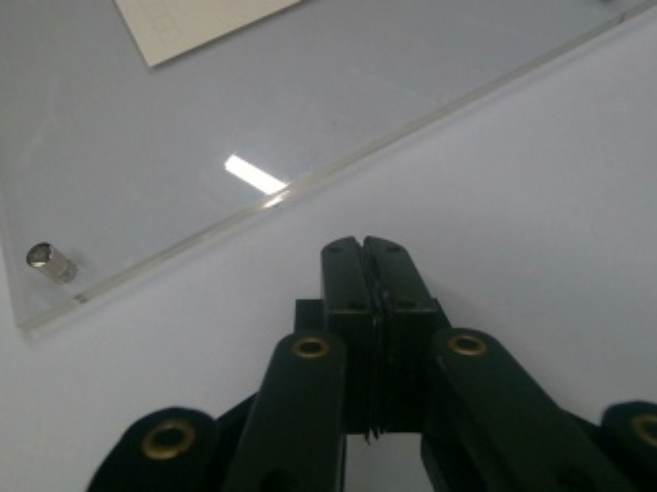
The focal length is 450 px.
**Estimate how far from the lens the point at 230,124 is. Answer in a sentence.**
From where the picture was taken, the point at 230,124 is about 0.184 m away.

**Estimate how far from the lens the point at 403,466 is. Answer in a sentence.**
The camera sees the point at 403,466 at a depth of 0.112 m.

**Which is closest to the camera between the point at 76,54 and the point at 629,275? Answer in a sentence.**
The point at 76,54 and the point at 629,275 differ in depth, and the closer of them is the point at 629,275.

**Of the point at 588,128 and the point at 152,365, is the latter farther from the camera? (yes/no)**
no

